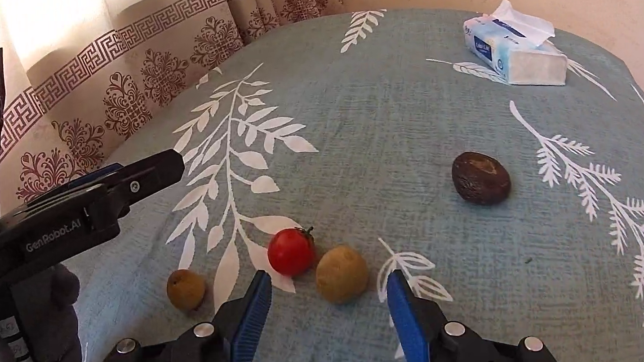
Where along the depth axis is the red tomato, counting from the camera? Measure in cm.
14.9 centimeters.
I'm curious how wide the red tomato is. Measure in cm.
I'd say 2.6 centimeters.
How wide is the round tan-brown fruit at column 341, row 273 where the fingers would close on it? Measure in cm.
It's about 2.7 centimeters across.
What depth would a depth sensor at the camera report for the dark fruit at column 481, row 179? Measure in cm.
Around 14.5 centimeters.
